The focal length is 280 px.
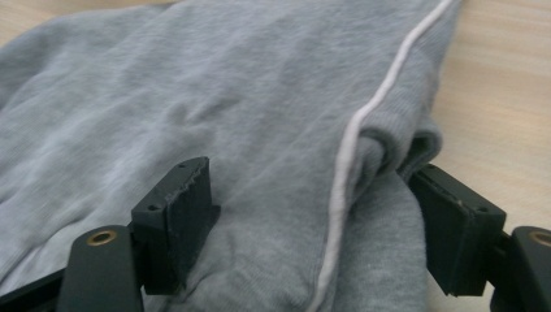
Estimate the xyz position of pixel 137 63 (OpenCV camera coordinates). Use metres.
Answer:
(-0.070, -0.047, 0.142)

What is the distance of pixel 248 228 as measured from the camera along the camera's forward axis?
86 millimetres

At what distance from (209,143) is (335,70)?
55mm

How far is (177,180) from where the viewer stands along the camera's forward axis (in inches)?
3.08

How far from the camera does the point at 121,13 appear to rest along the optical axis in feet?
0.543

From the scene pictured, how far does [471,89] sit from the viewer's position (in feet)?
0.415

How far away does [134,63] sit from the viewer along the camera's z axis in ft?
0.467

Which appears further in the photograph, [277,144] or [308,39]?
[308,39]

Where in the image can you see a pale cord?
[346, 151]

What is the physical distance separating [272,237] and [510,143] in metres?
0.104

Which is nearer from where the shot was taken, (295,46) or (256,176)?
(256,176)

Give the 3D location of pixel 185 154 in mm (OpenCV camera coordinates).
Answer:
(-33, -1, 104)

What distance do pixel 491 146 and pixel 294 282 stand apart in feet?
0.322

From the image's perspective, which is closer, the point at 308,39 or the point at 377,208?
the point at 377,208

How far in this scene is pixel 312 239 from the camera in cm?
8.0

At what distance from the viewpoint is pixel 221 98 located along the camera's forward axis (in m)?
0.115

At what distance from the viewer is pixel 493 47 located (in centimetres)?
13.5

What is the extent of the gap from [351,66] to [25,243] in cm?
13.4
